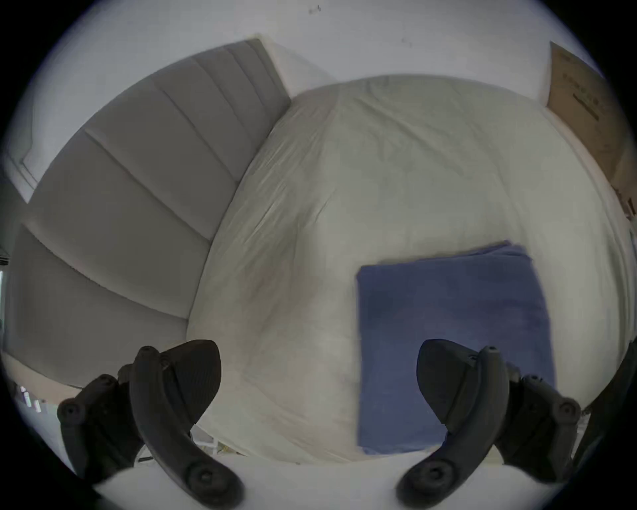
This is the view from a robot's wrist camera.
The shirt seen at [437, 304] has a depth from the camera of 6.4 inches.
From the lens, the surface at [481, 216] is about 7.9 inches away.
The z-distance from the camera to the surface at [249, 191] is 15.3 inches.
The camera sees the surface at [312, 281] at a depth of 9.4 inches.
The distance between the lens and the surface at [434, 331] is 6.0 inches.
